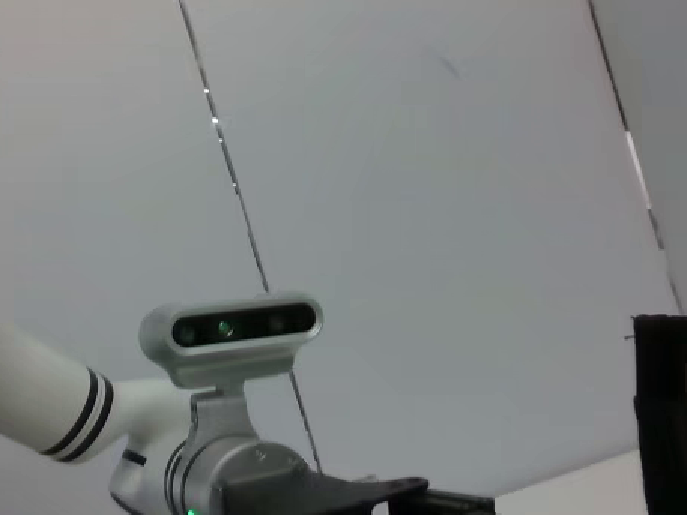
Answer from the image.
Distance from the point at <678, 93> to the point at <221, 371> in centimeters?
About 60.3 cm, straight-line.
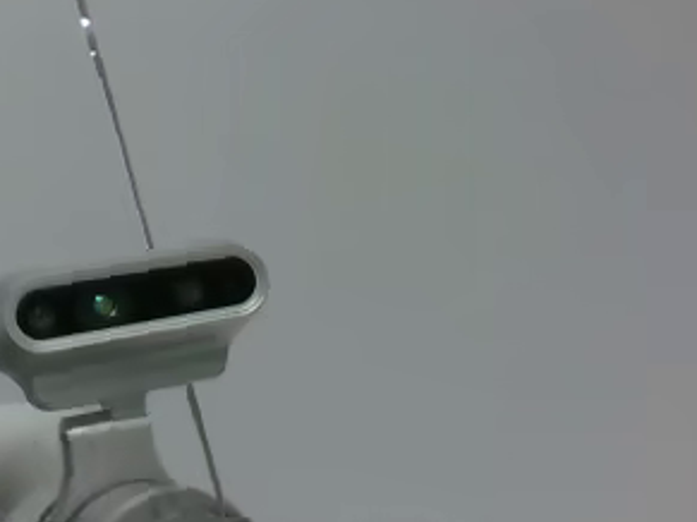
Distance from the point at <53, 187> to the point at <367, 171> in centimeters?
About 19.6 cm, straight-line.
